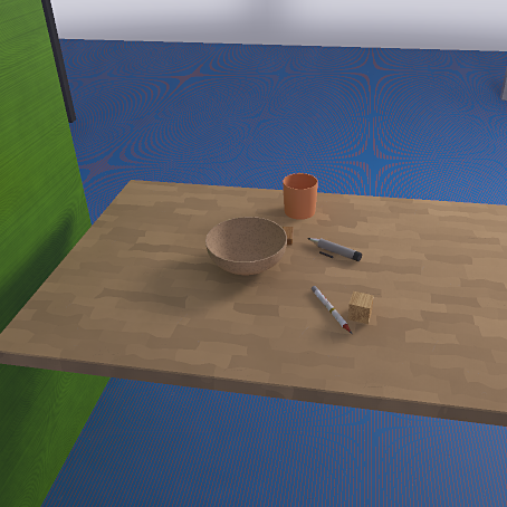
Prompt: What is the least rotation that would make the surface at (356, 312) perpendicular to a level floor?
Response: Approx. 1°.

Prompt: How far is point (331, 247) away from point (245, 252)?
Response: Approx. 17.2 centimetres.

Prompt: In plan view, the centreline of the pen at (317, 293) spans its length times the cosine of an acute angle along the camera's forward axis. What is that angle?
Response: Approx. 22°.

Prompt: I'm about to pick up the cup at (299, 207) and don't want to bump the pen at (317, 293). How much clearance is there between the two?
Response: Approx. 24.0 centimetres.

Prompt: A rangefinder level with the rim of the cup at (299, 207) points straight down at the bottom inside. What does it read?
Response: Approx. 7.5 centimetres.

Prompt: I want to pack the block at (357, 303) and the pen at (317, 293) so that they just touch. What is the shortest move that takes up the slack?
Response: Approx. 1.0 centimetres.

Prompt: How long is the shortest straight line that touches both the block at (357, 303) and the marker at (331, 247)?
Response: Approx. 12.8 centimetres.

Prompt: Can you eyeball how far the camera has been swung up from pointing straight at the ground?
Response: Approx. 54°.

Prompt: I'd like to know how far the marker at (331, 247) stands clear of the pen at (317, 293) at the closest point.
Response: Approx. 11.3 centimetres.

